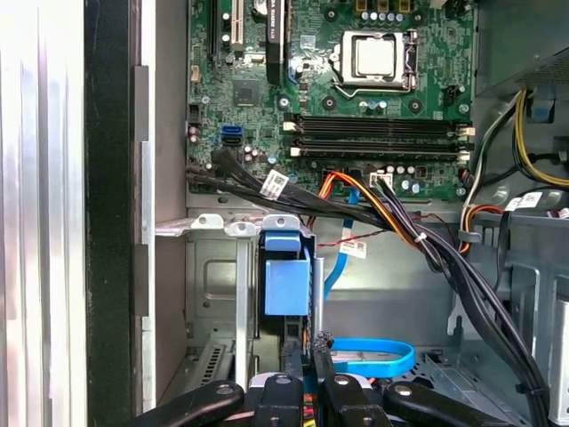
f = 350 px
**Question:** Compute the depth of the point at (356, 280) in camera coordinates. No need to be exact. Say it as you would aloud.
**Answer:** thirteen inches

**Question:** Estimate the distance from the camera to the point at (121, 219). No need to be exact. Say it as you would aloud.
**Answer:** six inches

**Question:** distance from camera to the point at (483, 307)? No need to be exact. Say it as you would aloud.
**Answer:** eight inches

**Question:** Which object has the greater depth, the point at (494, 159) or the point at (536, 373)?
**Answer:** the point at (494, 159)

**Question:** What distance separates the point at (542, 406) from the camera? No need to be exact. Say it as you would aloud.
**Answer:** eight inches

